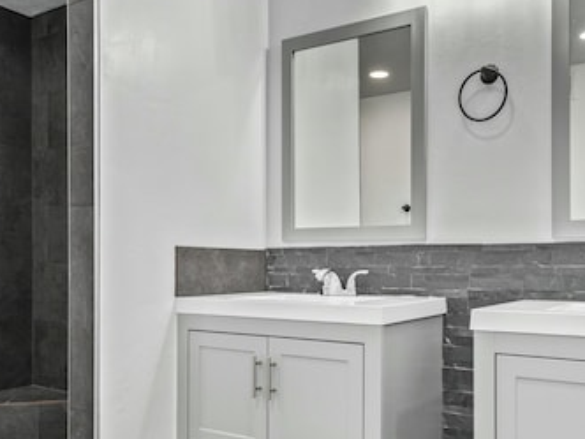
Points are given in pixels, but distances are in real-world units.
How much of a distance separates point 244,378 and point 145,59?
1.12 m

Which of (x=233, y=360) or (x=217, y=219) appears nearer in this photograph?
(x=233, y=360)

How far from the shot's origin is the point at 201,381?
2.09 meters

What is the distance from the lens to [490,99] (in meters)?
2.12

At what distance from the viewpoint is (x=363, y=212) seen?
2397 mm

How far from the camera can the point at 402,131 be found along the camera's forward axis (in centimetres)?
232

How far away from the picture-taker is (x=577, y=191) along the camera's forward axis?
192 centimetres

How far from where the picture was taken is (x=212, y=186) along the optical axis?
93.9 inches

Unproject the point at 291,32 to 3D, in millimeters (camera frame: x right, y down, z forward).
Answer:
(3, -794, 2677)

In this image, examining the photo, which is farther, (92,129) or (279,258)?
(279,258)

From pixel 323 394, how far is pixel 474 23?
1402 millimetres

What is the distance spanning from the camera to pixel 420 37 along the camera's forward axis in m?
2.30

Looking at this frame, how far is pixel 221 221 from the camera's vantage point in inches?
95.4

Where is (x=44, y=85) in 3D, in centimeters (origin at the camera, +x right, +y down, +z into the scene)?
(-132, -71, 343)

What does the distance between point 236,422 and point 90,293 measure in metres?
0.62

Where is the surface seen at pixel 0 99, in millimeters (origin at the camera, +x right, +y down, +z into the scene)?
(-1496, -608, 3321)

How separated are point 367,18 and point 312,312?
128cm

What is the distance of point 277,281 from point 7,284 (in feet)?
5.10

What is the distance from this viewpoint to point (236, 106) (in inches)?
100

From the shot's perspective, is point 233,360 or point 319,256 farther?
point 319,256

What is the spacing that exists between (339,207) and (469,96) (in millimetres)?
666
